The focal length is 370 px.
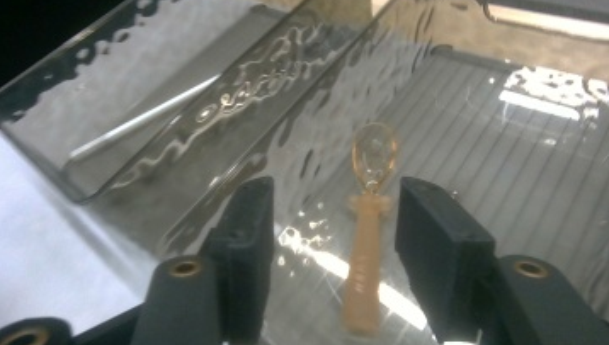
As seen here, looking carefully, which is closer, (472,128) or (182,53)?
(472,128)

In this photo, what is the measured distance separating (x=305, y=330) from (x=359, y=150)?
0.400 feet

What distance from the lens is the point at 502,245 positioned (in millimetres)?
197

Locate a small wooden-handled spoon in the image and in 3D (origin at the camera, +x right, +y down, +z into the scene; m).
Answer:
(366,262), at (0.033, 0.048, 0.194)

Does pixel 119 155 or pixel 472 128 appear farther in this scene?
pixel 119 155

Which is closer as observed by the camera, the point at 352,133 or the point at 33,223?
the point at 352,133

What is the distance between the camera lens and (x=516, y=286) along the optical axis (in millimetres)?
60

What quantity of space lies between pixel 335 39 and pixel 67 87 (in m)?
0.211

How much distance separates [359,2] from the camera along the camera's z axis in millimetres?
287

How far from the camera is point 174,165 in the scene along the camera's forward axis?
0.687ft

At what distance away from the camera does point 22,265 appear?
0.854 ft

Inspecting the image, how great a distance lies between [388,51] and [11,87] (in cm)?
26.0

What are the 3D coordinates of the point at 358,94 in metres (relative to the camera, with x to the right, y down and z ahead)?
(0.034, -0.050, 0.237)

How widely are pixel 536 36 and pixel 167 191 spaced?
262 mm

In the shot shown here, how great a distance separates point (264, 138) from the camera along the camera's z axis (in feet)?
0.595

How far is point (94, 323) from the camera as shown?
0.223m

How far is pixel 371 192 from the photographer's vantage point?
0.225 meters

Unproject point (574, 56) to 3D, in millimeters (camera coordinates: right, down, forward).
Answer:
(180, -77, 247)
